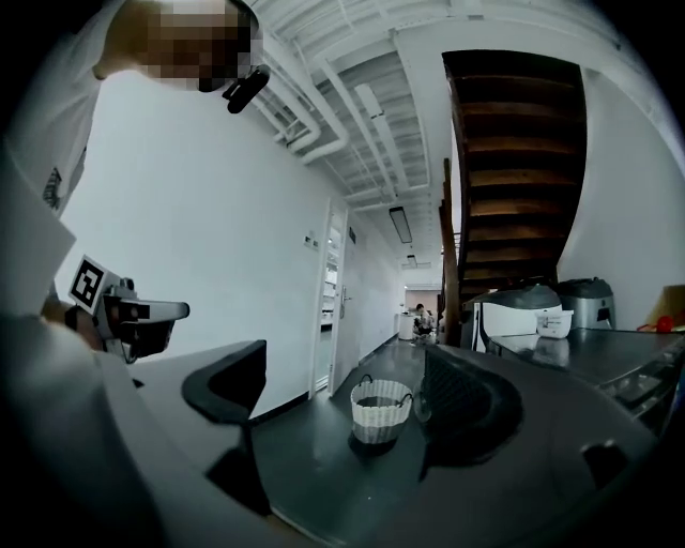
Between point (278, 386) and the basket seen at (382, 410), the one closer to the camera is the basket seen at (382, 410).
Between point (377, 303) and point (294, 314), the one closer to the camera is point (294, 314).
Between point (305, 168) and point (241, 179), the one closer to the camera is point (241, 179).
